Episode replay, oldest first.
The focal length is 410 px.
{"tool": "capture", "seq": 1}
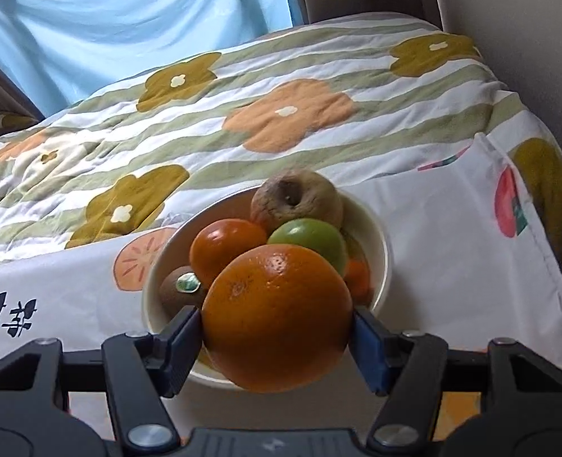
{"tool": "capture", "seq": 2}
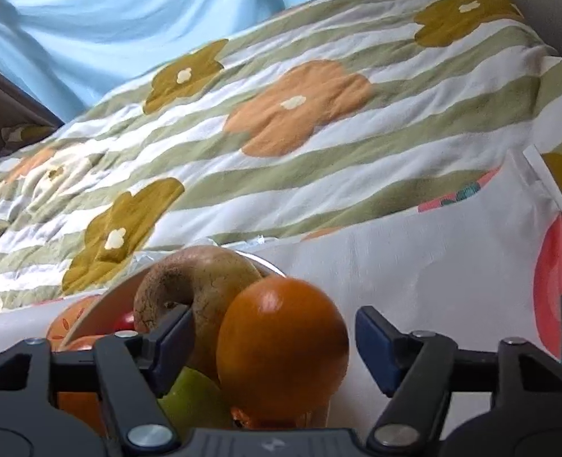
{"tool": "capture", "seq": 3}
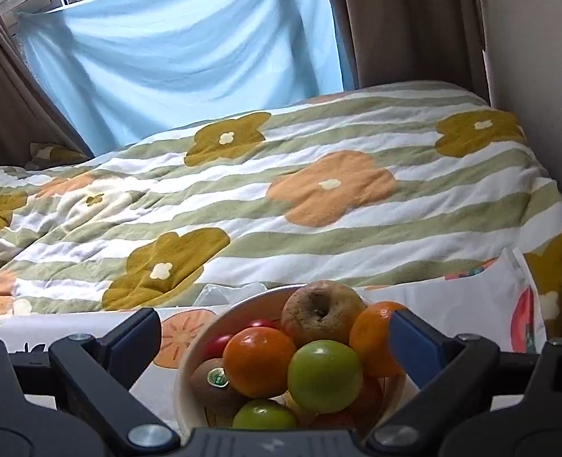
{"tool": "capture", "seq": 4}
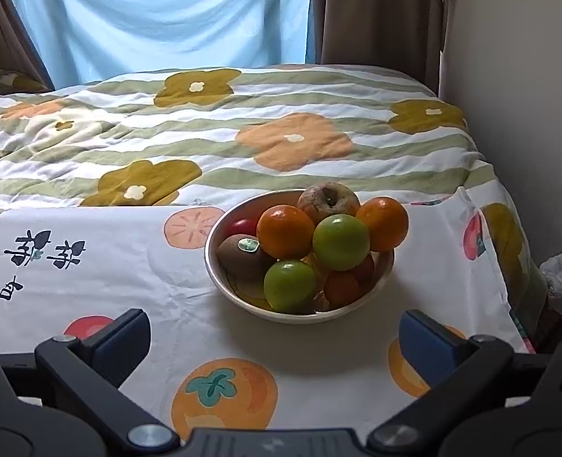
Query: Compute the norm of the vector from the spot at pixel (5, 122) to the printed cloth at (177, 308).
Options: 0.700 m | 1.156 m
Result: 1.156 m
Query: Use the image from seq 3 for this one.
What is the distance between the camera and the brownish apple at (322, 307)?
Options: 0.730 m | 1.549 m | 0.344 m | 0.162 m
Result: 0.344 m
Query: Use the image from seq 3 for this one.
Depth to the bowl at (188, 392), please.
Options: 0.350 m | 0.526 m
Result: 0.350 m
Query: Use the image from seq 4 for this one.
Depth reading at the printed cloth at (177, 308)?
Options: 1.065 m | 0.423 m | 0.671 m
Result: 0.423 m
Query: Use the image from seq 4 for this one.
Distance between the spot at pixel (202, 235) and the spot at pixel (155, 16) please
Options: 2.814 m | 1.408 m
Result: 1.408 m
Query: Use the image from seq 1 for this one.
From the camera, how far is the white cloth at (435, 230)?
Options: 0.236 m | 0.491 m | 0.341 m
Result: 0.341 m
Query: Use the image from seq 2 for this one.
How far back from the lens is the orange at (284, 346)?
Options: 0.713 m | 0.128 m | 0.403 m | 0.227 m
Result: 0.128 m
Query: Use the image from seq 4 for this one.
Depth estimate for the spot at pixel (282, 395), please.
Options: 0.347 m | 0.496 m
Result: 0.347 m
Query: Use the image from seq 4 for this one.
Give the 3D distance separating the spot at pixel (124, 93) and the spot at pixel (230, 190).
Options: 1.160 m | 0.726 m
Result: 0.726 m
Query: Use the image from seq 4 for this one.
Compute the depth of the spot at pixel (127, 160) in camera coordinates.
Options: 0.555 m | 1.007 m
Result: 1.007 m
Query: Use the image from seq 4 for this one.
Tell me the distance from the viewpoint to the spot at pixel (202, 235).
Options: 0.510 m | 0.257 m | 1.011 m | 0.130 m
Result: 0.510 m
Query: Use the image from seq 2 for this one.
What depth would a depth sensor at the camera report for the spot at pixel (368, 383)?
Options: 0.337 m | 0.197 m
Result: 0.197 m
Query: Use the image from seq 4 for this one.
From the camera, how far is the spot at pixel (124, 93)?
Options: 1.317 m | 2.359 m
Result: 1.317 m
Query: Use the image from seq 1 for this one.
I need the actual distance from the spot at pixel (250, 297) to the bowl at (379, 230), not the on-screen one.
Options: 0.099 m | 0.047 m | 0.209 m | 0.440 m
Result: 0.209 m
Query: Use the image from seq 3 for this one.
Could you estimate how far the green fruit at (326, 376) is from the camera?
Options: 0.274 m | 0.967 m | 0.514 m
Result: 0.274 m
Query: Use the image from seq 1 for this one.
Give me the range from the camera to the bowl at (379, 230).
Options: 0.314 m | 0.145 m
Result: 0.314 m
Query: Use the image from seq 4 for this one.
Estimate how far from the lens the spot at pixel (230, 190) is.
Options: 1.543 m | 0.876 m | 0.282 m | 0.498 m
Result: 0.876 m
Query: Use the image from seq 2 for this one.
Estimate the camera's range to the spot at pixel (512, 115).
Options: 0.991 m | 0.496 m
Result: 0.496 m
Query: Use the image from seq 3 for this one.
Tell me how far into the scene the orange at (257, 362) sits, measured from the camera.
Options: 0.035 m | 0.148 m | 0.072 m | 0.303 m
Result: 0.303 m
